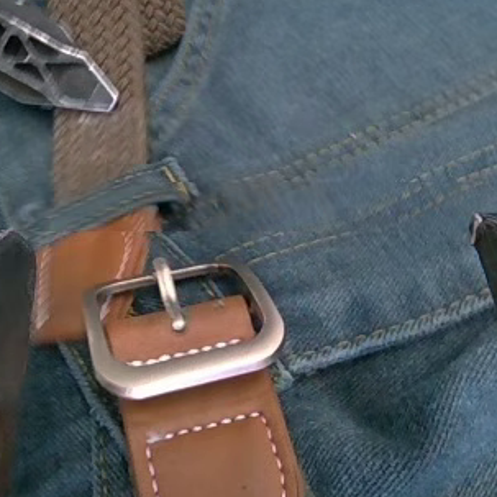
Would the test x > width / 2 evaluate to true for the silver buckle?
no

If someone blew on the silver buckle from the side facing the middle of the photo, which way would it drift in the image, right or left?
left

